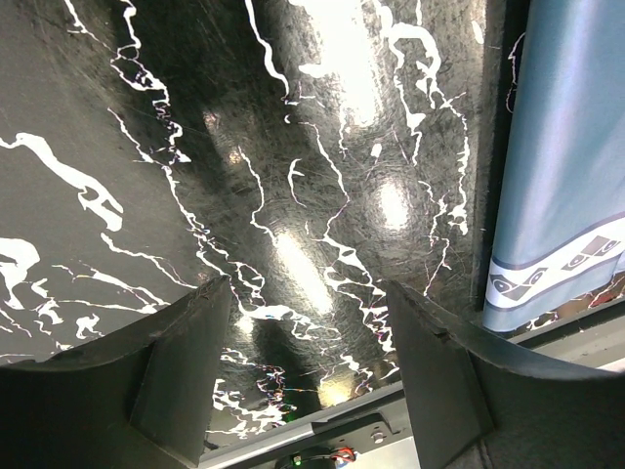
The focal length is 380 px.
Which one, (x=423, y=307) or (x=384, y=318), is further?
(x=384, y=318)

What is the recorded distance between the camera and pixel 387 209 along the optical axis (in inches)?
7.89

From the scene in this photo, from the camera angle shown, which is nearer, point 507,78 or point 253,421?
point 507,78

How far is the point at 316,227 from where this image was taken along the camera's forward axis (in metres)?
0.20

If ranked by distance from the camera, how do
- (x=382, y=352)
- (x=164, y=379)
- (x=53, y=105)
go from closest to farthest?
(x=164, y=379) < (x=53, y=105) < (x=382, y=352)

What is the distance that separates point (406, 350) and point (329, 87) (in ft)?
0.33

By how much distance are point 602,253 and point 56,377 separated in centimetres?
30.1

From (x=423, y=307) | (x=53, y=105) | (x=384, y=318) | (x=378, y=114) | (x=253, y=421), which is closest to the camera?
(x=423, y=307)

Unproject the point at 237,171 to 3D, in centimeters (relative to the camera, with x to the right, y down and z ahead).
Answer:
(-3.3, -2.9, 16.5)

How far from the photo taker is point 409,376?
4.68 inches

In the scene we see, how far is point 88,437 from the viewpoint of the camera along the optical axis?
6.0 cm

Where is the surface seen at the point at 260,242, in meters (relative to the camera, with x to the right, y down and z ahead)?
(-0.028, 0.002, 0.197)

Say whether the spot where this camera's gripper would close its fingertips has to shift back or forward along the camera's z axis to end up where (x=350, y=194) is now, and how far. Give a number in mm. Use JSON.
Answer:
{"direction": "forward", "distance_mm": 39}

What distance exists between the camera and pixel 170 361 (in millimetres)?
88

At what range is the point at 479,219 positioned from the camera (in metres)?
0.22

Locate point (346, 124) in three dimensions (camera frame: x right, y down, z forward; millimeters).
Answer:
(14, -48, 161)

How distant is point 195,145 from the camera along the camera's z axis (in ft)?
0.50

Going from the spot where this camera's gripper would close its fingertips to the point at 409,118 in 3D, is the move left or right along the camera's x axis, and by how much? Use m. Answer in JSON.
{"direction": "right", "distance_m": 0.044}

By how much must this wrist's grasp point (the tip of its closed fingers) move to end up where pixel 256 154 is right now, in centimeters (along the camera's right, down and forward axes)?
(-2.3, -5.5, 1.2)

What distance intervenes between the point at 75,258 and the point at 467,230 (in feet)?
0.69

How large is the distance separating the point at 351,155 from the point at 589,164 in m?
0.12

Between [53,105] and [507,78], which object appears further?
[507,78]

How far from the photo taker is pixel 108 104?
0.13 meters

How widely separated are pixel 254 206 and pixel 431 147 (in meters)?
0.09

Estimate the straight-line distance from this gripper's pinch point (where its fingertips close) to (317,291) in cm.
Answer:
8.8

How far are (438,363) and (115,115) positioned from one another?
0.444 ft

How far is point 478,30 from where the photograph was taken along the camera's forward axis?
0.478ft
